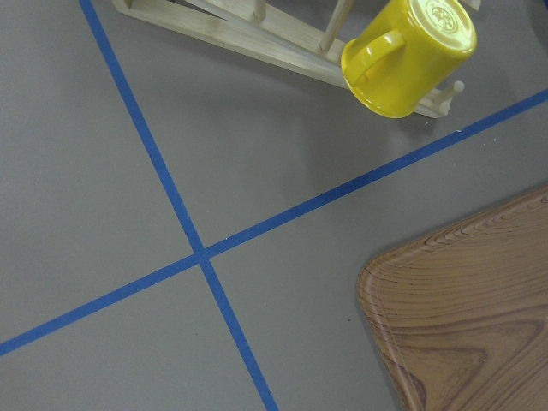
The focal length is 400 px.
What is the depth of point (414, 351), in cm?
35.4
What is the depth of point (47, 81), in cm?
35.5
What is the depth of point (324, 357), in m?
0.363
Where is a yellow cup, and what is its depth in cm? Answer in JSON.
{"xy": [417, 40], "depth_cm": 25.5}
